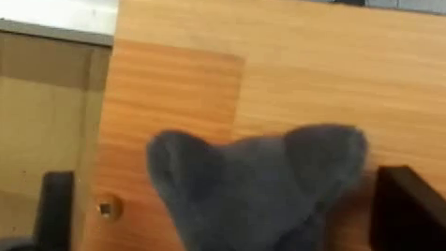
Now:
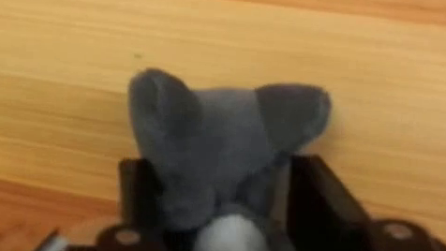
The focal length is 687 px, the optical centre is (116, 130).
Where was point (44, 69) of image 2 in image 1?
out of view
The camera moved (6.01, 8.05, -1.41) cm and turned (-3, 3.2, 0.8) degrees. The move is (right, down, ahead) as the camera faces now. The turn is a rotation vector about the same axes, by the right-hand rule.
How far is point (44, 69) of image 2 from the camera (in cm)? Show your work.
Same point in image 1: out of view, so can't triangulate
Estimated depth ≈ 20.3 cm
